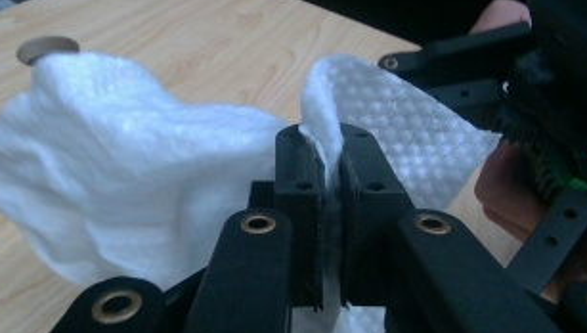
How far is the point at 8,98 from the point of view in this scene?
30.6 cm

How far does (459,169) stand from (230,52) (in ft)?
1.053

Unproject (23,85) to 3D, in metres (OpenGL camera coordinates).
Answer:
(-0.213, 0.064, -0.318)

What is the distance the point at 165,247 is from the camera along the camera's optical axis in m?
0.128

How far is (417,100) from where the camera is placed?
0.106m

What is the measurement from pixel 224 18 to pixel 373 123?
36.6 centimetres

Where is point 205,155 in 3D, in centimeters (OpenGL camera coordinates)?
(-2.3, 0.3, -10.7)

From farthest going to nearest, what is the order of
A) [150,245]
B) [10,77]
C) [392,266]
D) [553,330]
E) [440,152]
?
[10,77] → [150,245] → [440,152] → [392,266] → [553,330]

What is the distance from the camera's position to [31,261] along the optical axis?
227mm

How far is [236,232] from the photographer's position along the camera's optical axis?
0.068 metres

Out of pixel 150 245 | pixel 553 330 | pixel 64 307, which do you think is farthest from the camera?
pixel 64 307

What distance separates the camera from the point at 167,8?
427mm

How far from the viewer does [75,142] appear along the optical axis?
111 mm

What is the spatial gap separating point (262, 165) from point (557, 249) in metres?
0.087

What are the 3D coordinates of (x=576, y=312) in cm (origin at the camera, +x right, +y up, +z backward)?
(3.6, -1.9, -5.5)

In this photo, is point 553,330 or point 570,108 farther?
point 570,108

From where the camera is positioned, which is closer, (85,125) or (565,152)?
(85,125)

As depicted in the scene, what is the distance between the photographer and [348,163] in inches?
3.30

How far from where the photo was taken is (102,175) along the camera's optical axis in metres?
0.113

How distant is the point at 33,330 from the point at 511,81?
241mm

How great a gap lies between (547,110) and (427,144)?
59mm

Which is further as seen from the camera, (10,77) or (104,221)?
(10,77)
